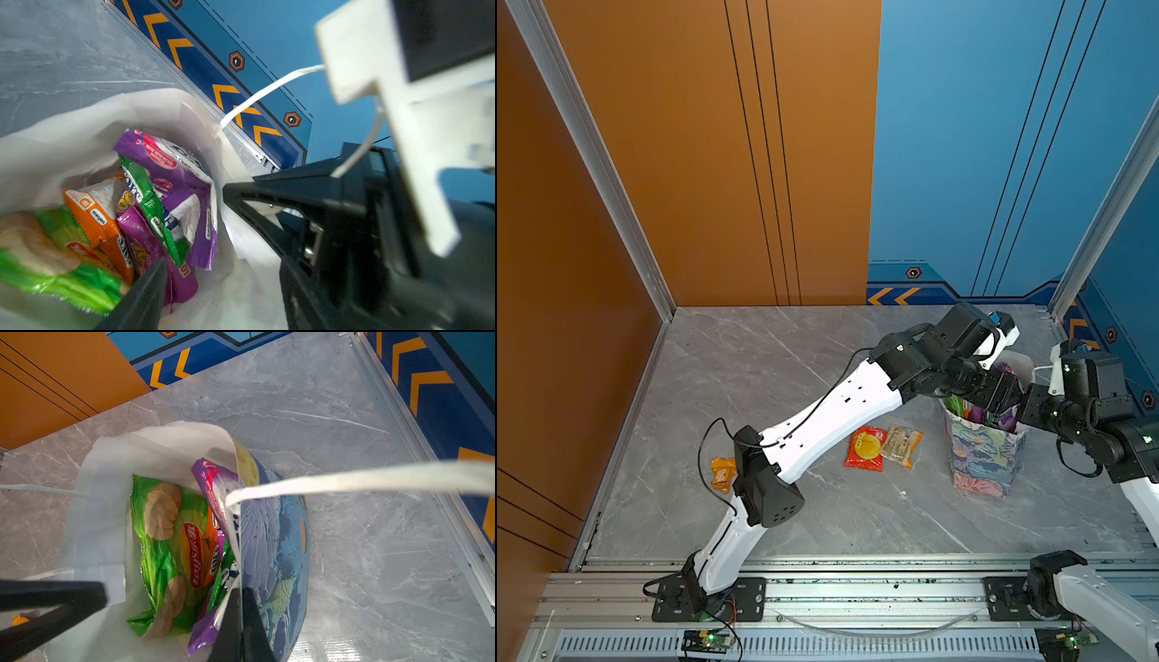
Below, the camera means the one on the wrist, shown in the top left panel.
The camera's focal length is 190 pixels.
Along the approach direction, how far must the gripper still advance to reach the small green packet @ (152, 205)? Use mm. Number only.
100
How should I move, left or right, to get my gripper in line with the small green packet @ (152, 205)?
left
